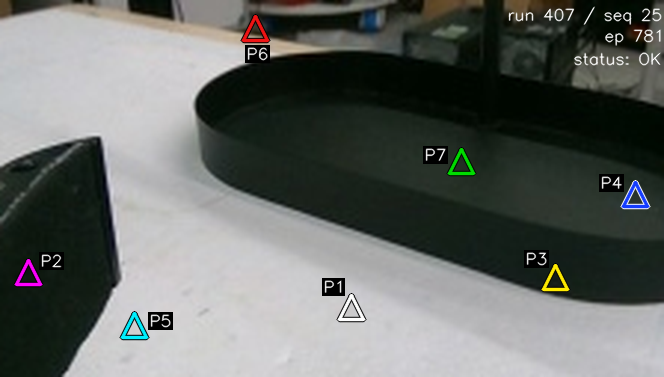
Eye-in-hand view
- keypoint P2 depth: 7.2cm
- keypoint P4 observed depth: 32.1cm
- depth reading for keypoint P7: 35.9cm
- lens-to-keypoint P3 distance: 25.1cm
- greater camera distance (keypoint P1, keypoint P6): Keypoint P6
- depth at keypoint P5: 24.7cm
